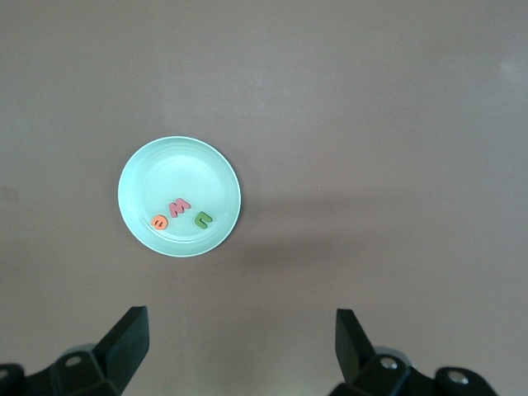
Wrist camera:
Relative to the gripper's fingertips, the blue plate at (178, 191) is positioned 13 centimetres left, 3 centimetres up and 38 centimetres forward.
